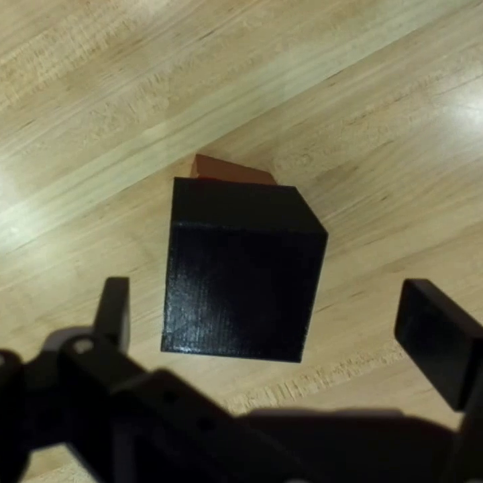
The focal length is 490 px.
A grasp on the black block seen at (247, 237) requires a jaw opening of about 0.066 m.
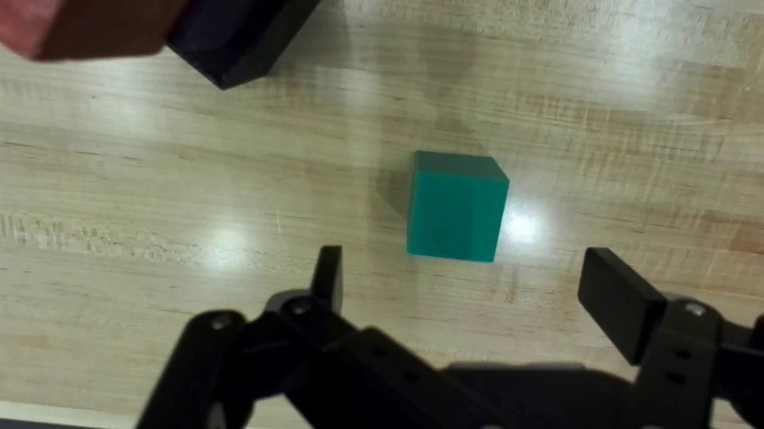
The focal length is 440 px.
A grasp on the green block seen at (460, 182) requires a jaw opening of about 0.045 m.
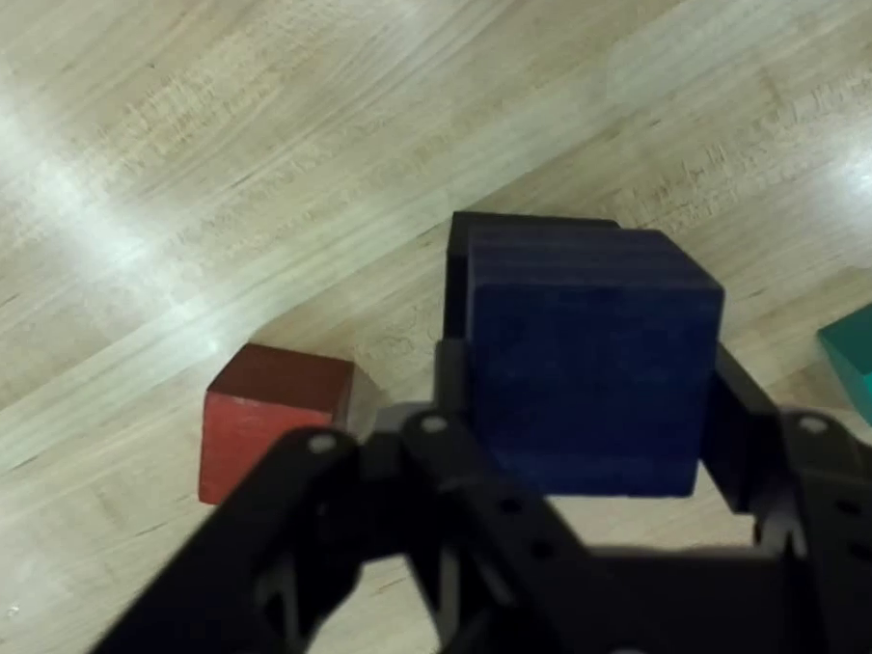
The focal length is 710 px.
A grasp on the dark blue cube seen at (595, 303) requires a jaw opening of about 0.052 m.
